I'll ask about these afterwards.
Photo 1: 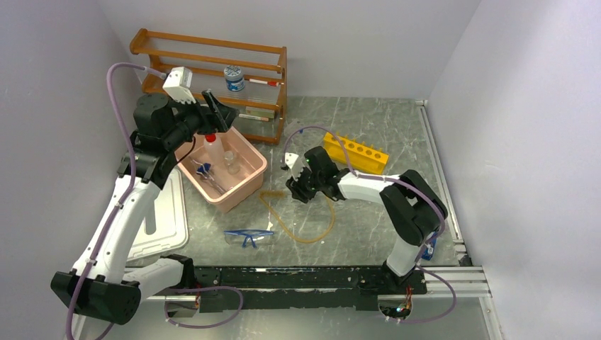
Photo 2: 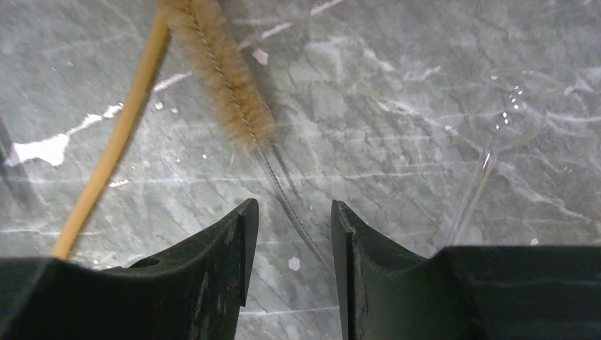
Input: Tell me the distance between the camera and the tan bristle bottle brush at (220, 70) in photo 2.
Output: ~0.15 m
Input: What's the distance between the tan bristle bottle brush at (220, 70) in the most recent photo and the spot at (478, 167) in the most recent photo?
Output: ~0.14 m
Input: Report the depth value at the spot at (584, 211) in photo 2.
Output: ~0.17 m
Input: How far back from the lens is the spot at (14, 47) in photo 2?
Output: ~0.16 m
